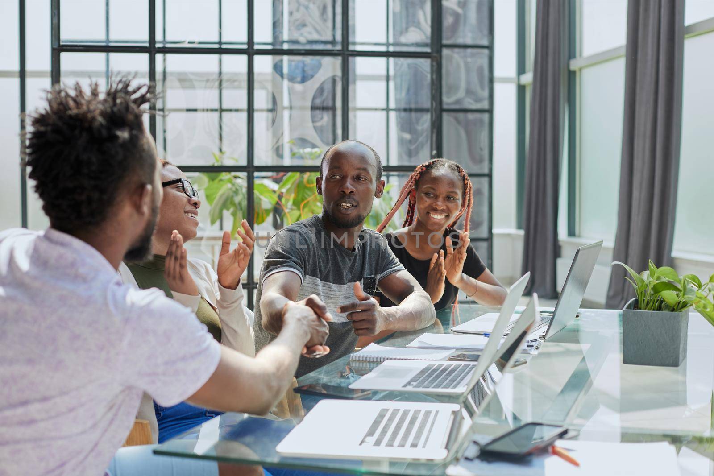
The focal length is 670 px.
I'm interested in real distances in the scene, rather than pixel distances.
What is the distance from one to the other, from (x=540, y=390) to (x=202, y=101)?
122 inches

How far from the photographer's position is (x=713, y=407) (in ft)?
4.25

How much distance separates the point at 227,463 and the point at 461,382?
491mm

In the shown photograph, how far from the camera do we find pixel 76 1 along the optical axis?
3.78m

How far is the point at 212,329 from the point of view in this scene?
73.5 inches

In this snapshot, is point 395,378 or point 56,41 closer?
point 395,378

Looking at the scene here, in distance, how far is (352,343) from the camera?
6.80 ft

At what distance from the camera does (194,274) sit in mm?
1996

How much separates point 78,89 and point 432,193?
1.82m

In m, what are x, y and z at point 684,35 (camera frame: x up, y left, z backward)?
(1.39, -2.25, -4.60)

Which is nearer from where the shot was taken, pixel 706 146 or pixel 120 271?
pixel 120 271

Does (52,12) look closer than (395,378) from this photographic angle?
No

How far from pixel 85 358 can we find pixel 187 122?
329 centimetres

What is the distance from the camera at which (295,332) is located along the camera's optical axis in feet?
3.90

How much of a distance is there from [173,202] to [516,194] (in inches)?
221

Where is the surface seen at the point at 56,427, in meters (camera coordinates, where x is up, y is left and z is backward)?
(-0.24, 0.38, -0.85)

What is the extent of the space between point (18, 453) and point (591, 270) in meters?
1.77

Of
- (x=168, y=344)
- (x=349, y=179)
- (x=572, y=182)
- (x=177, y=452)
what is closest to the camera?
(x=168, y=344)

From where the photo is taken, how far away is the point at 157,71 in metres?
3.89

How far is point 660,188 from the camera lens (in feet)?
15.3

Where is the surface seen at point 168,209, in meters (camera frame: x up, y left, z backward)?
(0.09, 0.58, -2.07)

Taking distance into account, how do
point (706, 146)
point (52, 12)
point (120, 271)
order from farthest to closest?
point (706, 146) → point (52, 12) → point (120, 271)

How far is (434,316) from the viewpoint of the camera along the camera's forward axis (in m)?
2.09
